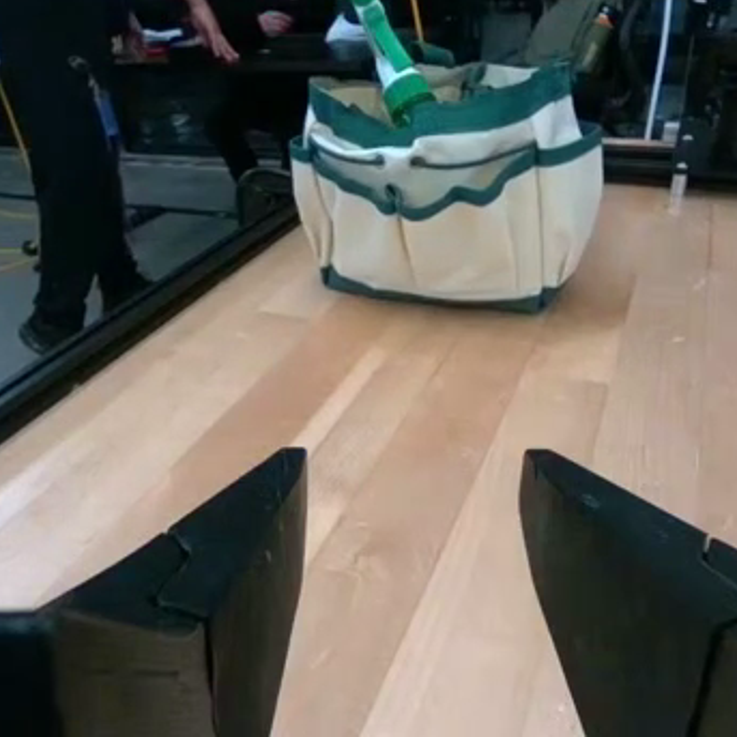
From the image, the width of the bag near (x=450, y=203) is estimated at 0.189 m.
